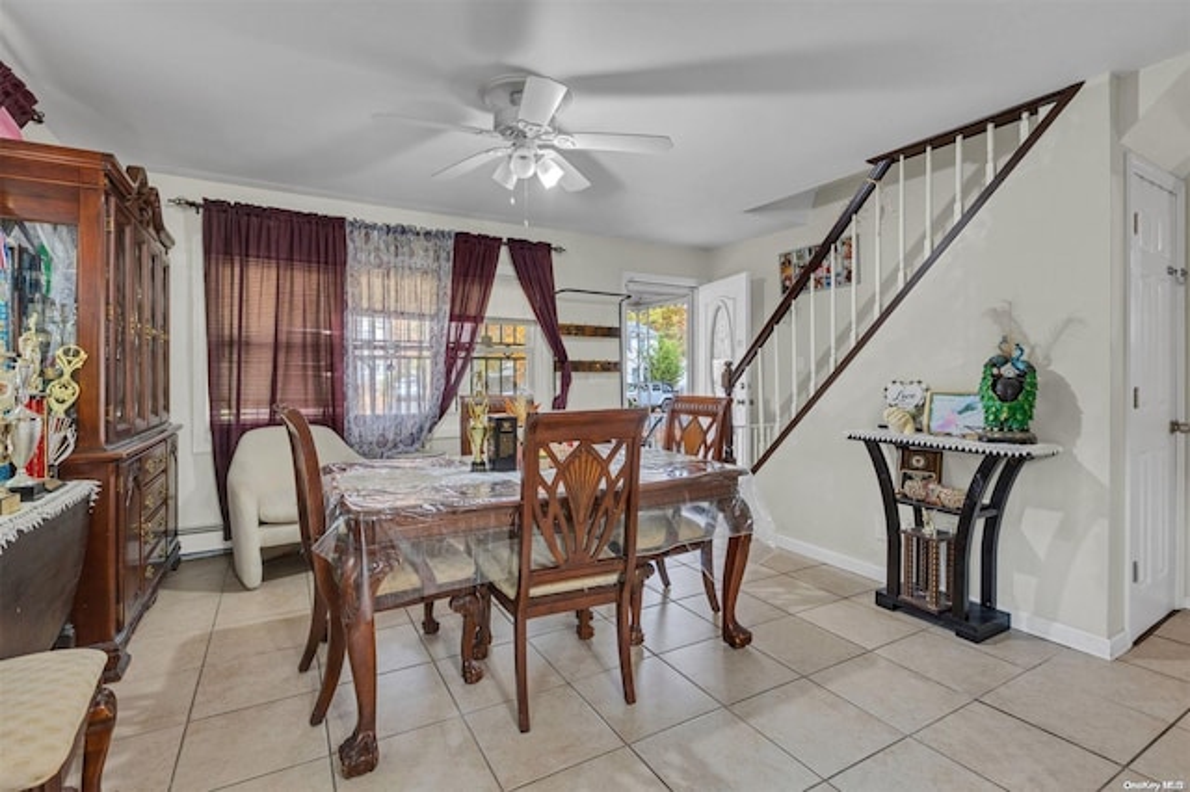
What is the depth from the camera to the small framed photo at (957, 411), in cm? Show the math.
Edges: (925, 414), (983, 414)
Real size across the view ≈ 29.6 cm
Size in pixels = 983 - 925 = 58 px
Focal length ≈ 560 px
Depth = focal length × real size / size in pixels = 560 × 29.6 / 58 = 285.8 cm
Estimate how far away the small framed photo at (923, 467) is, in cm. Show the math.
Edges: (898, 464), (942, 464)
Real size across the view ≈ 22.4 cm
Size in pixels = 942 - 898 = 44 px
Depth = focal length × real size / size in pixels = 560 × 22.4 / 44 = 285.1 cm
